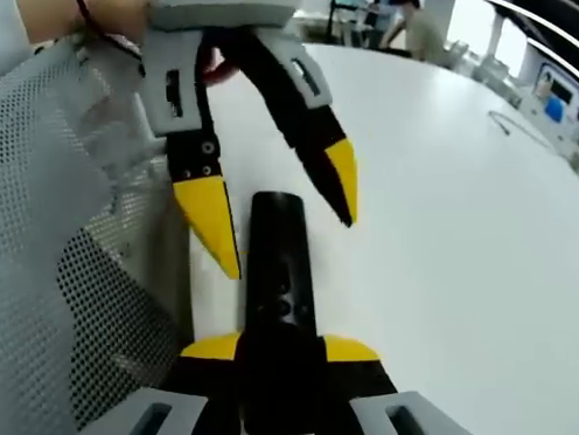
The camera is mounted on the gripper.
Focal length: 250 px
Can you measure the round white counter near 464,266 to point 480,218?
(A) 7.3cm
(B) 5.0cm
A
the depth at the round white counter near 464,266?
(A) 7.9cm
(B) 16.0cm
B
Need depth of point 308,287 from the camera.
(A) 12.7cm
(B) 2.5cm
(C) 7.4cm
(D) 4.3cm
A
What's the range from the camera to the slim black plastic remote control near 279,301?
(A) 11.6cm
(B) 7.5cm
A
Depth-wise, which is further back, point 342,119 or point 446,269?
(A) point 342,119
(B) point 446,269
A
